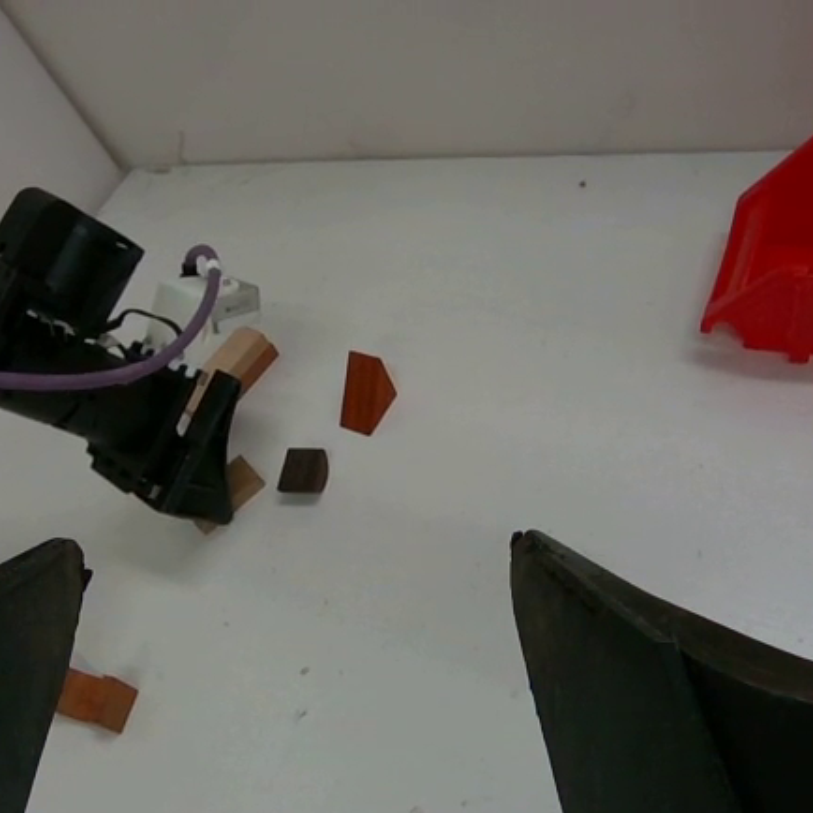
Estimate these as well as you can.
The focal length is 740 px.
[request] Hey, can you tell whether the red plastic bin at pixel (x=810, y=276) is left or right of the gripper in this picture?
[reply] right
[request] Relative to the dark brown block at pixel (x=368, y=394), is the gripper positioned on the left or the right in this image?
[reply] left
